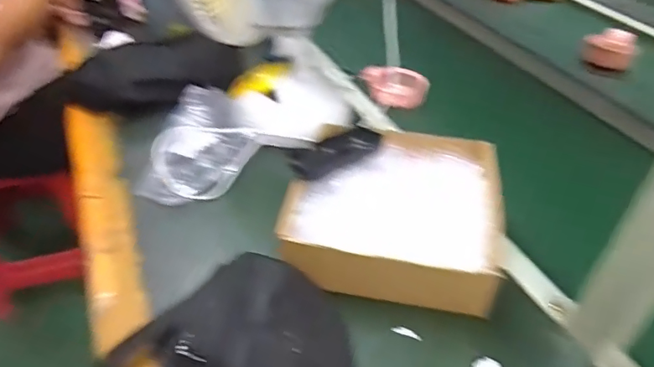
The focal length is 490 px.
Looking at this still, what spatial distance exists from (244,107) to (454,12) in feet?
2.040

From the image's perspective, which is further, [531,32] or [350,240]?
[531,32]

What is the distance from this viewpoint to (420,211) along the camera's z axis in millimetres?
518

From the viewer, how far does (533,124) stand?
846mm

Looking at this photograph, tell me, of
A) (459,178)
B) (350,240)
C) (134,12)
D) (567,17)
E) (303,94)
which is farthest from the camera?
(567,17)

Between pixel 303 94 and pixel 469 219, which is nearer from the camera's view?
pixel 469 219

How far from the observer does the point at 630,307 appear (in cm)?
41.4

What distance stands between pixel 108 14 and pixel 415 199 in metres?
0.727

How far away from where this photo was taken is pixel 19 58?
3.023ft

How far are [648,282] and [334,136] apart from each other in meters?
0.327

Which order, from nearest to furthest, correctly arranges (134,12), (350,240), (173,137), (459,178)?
1. (350,240)
2. (459,178)
3. (173,137)
4. (134,12)

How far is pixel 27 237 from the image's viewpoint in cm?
155.4

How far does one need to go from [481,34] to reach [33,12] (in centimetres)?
84.6

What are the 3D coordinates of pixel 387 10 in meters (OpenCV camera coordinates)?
(0.083, -0.237, 0.674)

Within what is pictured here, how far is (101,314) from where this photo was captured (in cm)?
47.8

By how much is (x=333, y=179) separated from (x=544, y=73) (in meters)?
0.627

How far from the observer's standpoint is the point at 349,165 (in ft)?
1.773

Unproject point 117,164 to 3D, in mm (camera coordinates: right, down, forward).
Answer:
(-285, -26, 673)

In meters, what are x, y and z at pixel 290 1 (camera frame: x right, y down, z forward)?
(-0.044, -0.221, 0.598)

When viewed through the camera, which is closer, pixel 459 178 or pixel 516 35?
pixel 459 178

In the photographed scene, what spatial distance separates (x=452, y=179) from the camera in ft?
1.763

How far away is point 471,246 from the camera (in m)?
0.488

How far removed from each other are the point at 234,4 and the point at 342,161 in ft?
0.768
